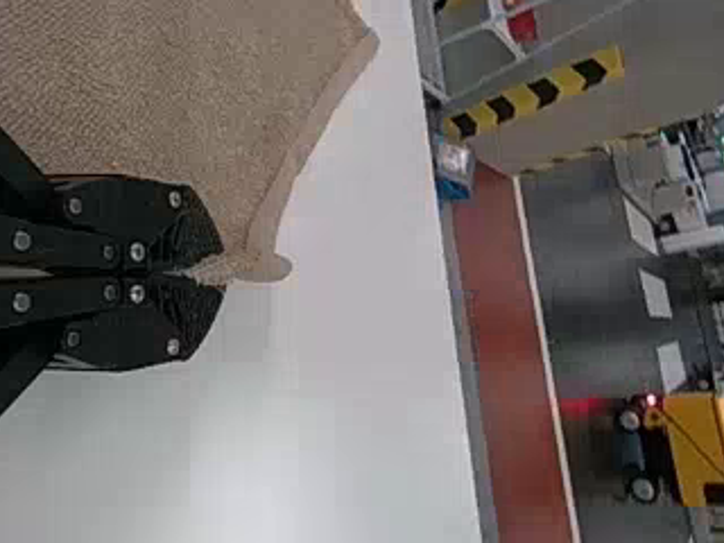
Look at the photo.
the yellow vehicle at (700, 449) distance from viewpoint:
326.6 cm
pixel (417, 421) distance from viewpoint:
33.7 cm
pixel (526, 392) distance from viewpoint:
258.8 cm
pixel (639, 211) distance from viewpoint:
666.6 cm
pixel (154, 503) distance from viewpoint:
19.8 cm
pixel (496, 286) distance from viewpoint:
257.3 cm
